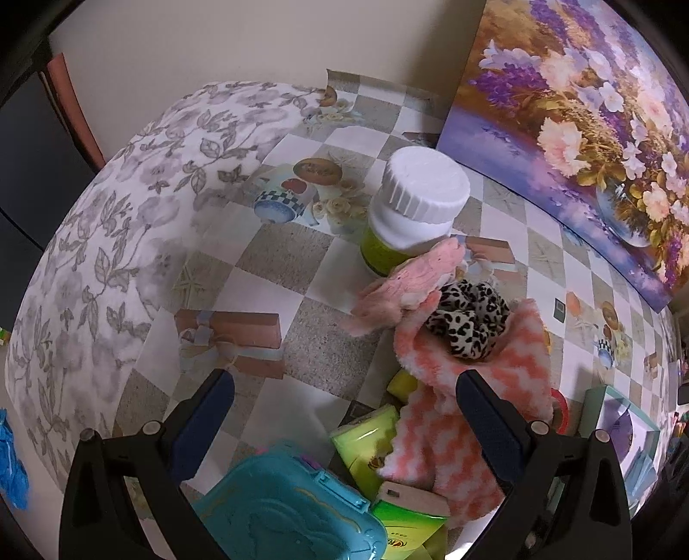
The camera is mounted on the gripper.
1. Is it the surface at (238, 405) or the surface at (543, 165) that's farther from the camera? Answer in a sentence.
I think the surface at (543, 165).
2. Is it the surface at (535, 413) or the surface at (290, 241) that's farther from the camera? Answer in a sentence.
I think the surface at (290, 241).
3. Is it the surface at (549, 389) or the surface at (460, 427) that's farther from the camera? Answer in a sentence.
I think the surface at (460, 427).
